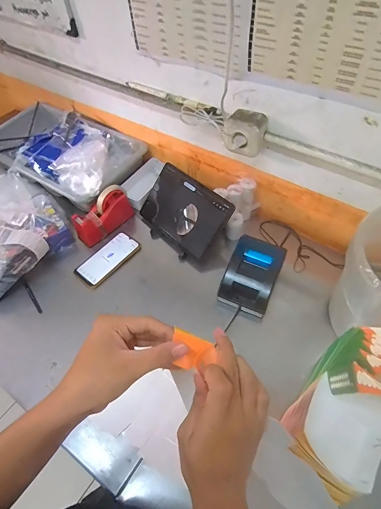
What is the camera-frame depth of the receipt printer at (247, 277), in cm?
72.7
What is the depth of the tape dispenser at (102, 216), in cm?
85.8
